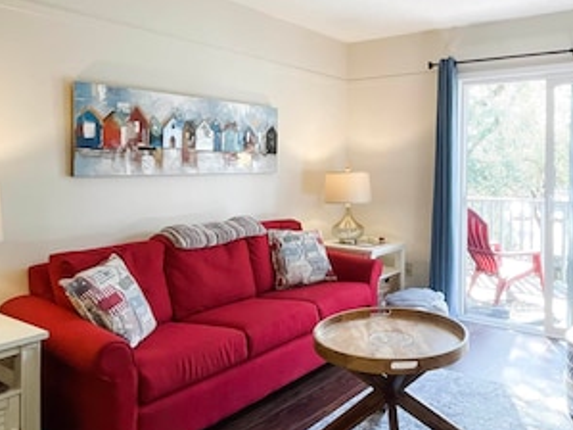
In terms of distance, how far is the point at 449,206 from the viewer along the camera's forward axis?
4012mm

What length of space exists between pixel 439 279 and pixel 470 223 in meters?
0.55

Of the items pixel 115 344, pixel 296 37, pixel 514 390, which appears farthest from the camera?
pixel 296 37

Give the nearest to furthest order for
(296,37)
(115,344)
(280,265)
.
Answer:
(115,344)
(280,265)
(296,37)

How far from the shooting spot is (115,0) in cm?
313

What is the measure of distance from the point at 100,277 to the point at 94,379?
473mm

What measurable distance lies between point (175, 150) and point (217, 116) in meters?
0.41

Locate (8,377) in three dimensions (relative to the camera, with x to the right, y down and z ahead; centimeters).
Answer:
(-107, 64, 237)

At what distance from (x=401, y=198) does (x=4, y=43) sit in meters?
3.01

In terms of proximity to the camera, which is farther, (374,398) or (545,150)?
(545,150)

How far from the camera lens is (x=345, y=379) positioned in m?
3.18

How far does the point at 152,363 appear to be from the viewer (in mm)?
2354

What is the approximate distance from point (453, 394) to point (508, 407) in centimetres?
32

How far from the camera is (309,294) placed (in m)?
3.33

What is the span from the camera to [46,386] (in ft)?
8.58

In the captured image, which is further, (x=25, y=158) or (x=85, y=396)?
(x=25, y=158)

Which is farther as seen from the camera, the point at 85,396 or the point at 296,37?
the point at 296,37

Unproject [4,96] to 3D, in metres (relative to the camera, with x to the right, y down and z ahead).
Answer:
(-1.33, -0.59, 2.79)

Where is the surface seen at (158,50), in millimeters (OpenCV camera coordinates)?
(-757, -1038, 3341)

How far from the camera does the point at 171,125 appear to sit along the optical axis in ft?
11.2

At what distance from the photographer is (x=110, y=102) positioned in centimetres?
312

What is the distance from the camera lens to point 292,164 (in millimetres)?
4311

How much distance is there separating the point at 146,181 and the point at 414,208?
222cm
